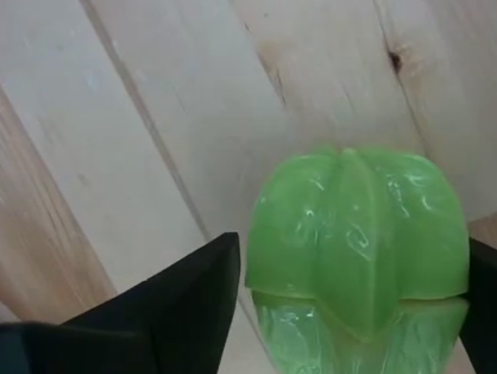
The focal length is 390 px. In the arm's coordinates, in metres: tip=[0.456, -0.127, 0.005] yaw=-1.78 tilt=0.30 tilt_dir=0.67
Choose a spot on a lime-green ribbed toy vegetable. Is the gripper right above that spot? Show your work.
Lime-green ribbed toy vegetable: pixel (359, 247)
Spot straight below the gripper: (334, 247)
Offset right in the image: about 0.009 m
Offset up in the image: about 0.009 m
Image right, in the arm's axes = (cos(yaw), sin(yaw)) = (cos(-1.78), sin(-1.78)) = (-0.208, -0.978)
Image up, in the arm's axes = (-sin(yaw), cos(yaw)) = (0.978, -0.208)
Move = offset right * image right + offset up * image up = 0.009 * (-0.208, -0.978) + 0.009 * (0.978, -0.208) = (0.007, -0.011) m
Target = tip + move = (0.456, -0.127) + (0.007, -0.011) = (0.463, -0.138) m
Length of the move = sqrt(0.007^2 + (-0.011)^2) = 0.013 m
Lined up (within 0.02 m)? 0.013 < 0.02, so yes
